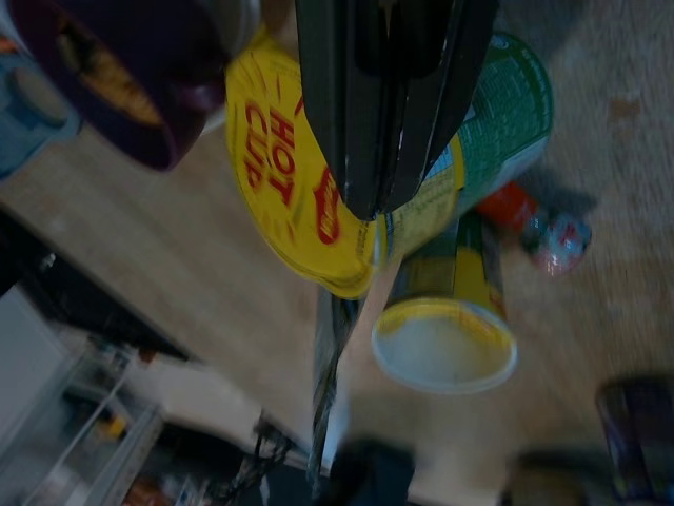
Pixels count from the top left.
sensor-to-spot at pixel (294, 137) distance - 0.142 m
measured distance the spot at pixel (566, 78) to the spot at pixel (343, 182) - 0.195 m
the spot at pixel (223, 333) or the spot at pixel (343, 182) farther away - The spot at pixel (223, 333)
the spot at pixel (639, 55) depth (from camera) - 0.200 m
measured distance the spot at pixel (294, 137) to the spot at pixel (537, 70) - 0.105 m
